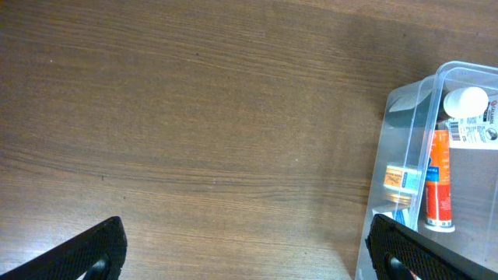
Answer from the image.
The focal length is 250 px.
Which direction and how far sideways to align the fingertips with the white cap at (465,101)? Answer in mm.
right by 216

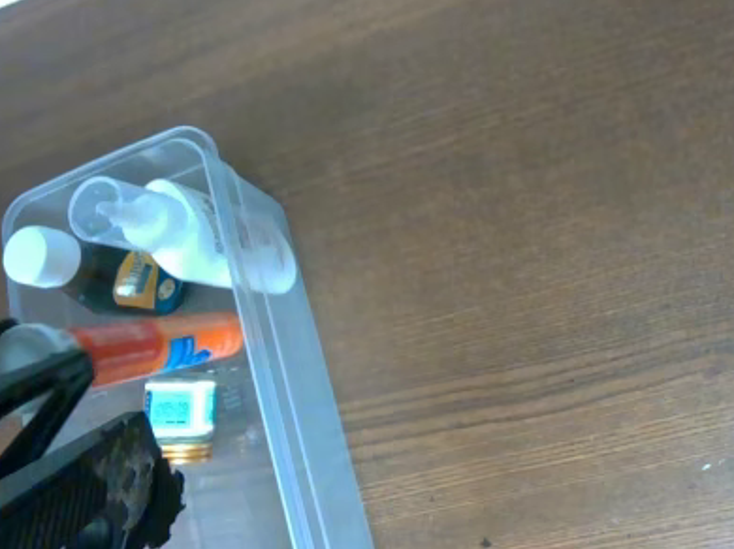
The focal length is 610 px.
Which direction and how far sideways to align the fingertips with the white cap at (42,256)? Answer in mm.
left by 207

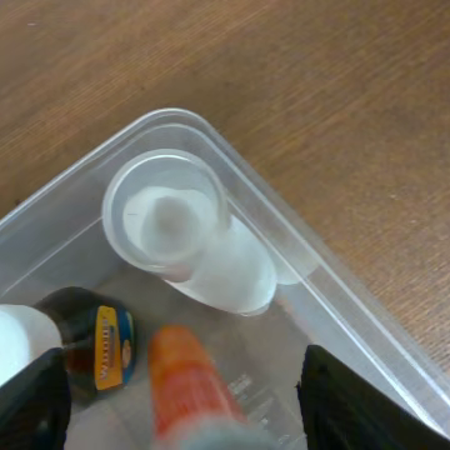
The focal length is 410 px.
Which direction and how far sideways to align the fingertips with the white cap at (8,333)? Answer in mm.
left by 55

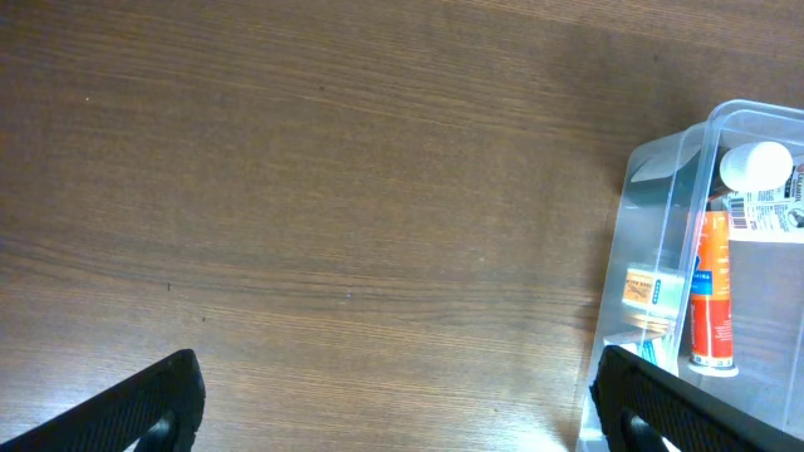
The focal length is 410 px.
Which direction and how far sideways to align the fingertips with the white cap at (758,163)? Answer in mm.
right by 218

